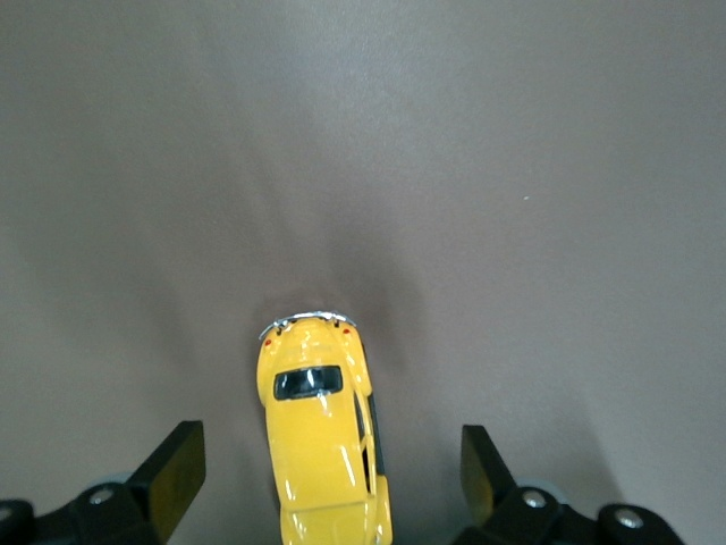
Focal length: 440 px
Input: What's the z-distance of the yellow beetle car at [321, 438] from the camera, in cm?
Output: Roughly 16.7 centimeters.
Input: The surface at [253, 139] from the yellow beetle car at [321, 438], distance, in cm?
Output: Roughly 12.7 centimeters.
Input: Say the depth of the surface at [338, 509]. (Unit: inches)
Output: Roughly 6.7 inches.
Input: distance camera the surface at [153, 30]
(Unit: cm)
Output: Roughly 18.5 centimeters.
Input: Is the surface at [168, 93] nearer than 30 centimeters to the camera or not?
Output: Yes.
